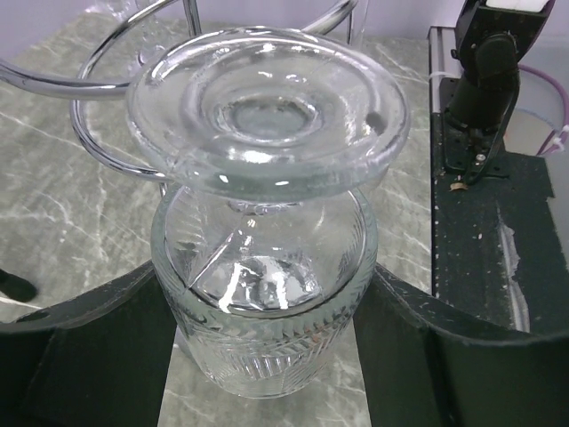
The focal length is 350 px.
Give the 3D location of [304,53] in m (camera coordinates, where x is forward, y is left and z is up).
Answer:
(0.090, -0.005, 0.042)

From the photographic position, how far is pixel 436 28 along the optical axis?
24.77 inches

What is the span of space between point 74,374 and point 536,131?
538 millimetres

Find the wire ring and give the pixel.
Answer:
(98, 89)

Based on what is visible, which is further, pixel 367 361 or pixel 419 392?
pixel 367 361

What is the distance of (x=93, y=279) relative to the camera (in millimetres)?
322

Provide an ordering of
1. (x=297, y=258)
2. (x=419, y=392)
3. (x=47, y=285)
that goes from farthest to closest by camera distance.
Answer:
(x=47, y=285)
(x=297, y=258)
(x=419, y=392)

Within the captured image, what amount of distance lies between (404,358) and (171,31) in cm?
73.5

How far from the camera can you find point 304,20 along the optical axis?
0.660m

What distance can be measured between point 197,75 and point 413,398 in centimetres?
9.1

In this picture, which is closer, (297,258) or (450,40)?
(297,258)

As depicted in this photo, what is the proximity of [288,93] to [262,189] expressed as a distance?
2.8 centimetres

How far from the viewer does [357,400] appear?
25.3 cm

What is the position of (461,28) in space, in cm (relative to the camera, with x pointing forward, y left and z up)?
(36.2, -18.8, 19.7)

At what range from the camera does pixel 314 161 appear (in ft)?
0.230

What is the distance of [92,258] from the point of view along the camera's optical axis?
337 mm

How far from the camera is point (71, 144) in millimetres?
449

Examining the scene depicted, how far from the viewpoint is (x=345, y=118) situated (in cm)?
7.8
